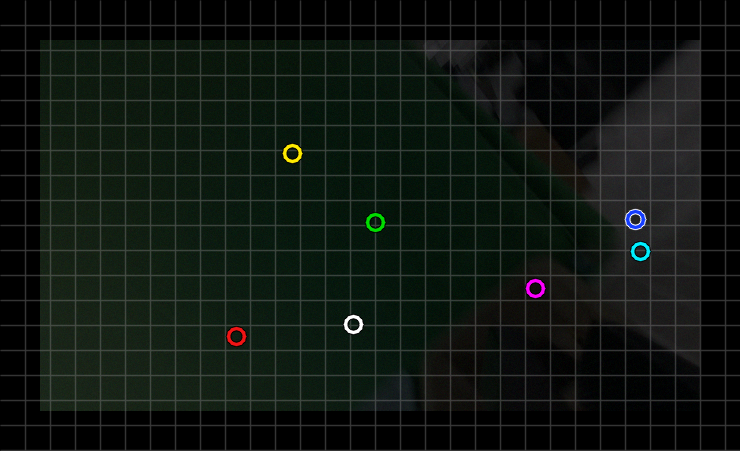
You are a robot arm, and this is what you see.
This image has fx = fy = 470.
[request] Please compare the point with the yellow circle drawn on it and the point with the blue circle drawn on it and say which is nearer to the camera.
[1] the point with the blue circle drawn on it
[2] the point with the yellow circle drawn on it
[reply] 2
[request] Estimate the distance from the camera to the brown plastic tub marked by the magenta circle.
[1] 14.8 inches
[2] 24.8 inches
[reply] 2
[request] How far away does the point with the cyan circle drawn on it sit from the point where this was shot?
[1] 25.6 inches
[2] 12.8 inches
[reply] 1
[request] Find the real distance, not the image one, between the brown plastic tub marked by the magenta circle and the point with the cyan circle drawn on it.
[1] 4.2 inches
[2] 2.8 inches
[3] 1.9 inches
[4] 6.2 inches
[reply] 4
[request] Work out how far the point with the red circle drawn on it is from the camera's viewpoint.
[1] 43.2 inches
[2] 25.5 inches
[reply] 2
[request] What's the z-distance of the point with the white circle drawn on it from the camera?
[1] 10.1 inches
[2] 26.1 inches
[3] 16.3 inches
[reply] 2
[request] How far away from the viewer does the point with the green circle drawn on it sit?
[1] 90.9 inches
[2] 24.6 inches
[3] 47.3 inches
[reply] 2
